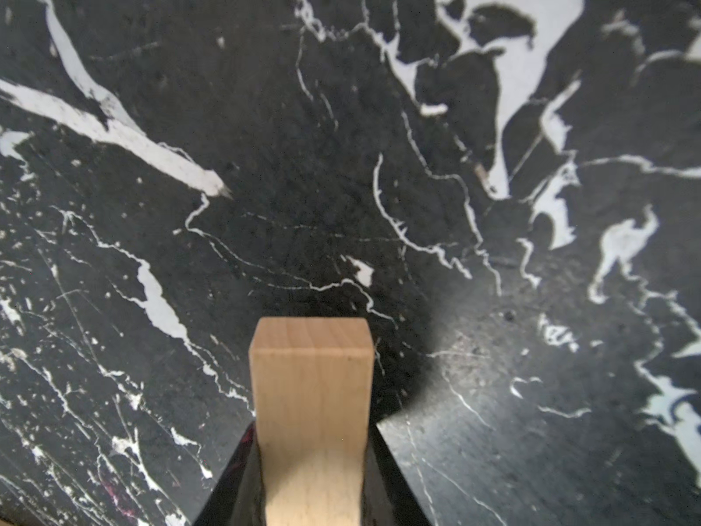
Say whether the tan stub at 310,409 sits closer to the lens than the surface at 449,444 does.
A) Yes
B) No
A
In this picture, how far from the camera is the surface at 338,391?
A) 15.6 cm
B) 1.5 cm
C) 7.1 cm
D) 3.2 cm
C
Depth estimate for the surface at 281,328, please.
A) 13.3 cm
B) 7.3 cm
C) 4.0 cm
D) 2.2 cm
B
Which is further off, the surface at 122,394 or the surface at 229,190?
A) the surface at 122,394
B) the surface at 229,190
A
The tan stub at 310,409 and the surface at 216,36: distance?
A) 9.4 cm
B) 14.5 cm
A
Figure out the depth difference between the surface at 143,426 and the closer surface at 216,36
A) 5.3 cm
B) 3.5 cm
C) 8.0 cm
B
